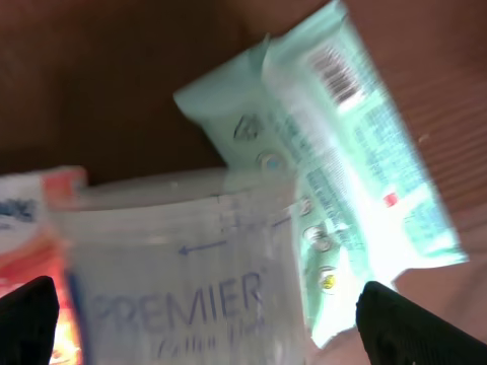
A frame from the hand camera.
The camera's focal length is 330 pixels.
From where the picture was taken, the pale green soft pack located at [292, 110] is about 13.1 centimeters away.
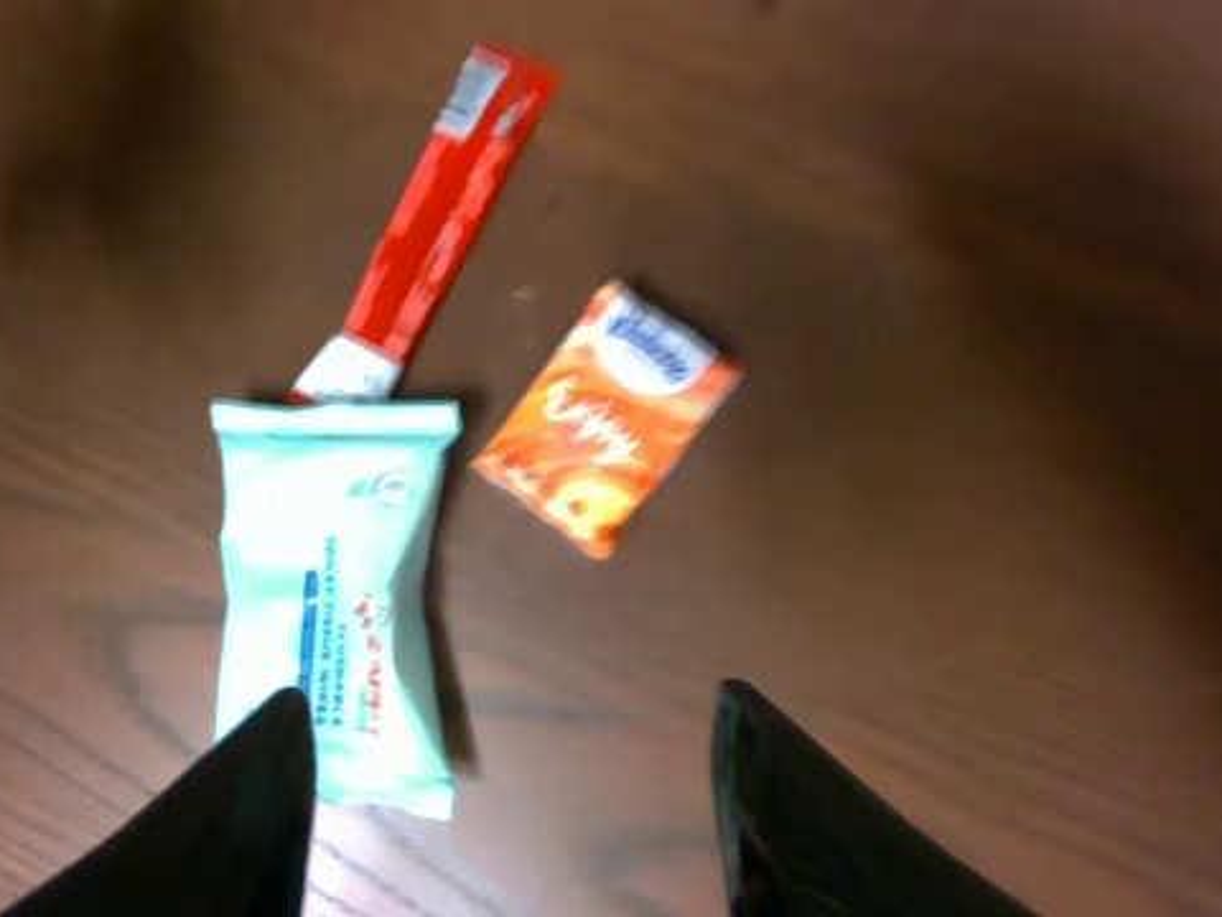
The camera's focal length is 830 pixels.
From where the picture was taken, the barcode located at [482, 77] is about 29.7 centimeters away.
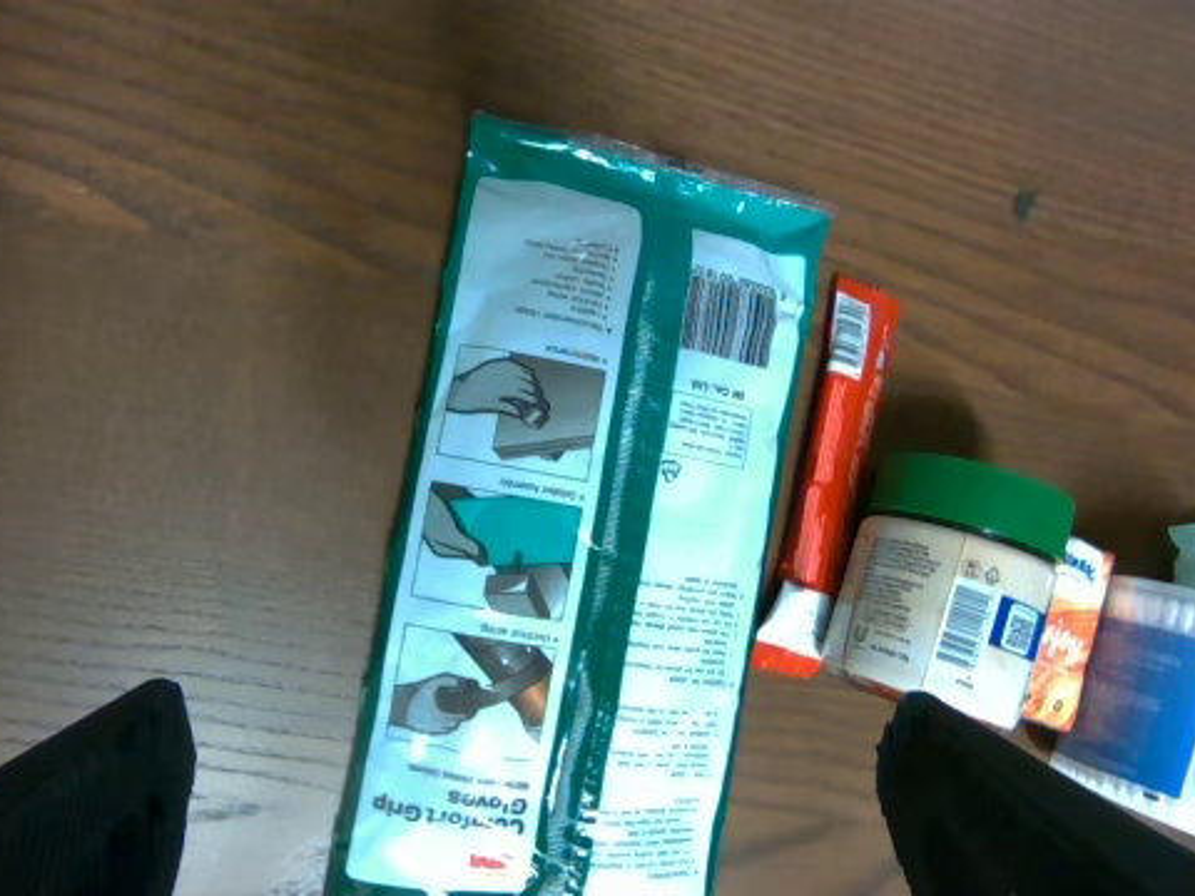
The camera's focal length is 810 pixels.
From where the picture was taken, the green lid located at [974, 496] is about 27.0 centimeters away.
